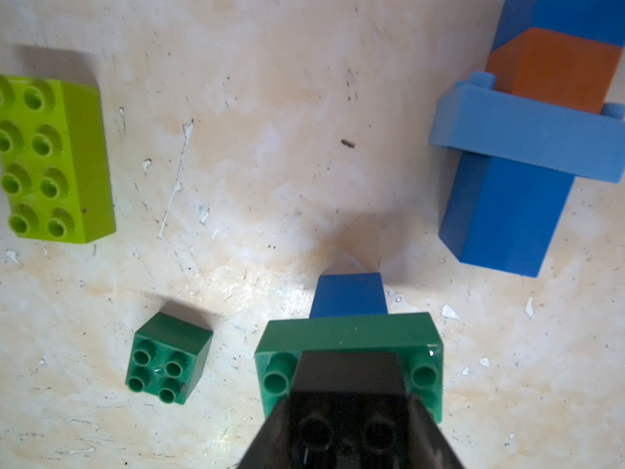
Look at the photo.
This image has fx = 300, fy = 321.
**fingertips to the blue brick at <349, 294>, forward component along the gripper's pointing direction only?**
About 5.0 cm.

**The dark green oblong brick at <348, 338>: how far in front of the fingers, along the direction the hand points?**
Looks like 1.6 cm.

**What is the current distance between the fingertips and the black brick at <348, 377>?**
About 1.8 cm straight-line.

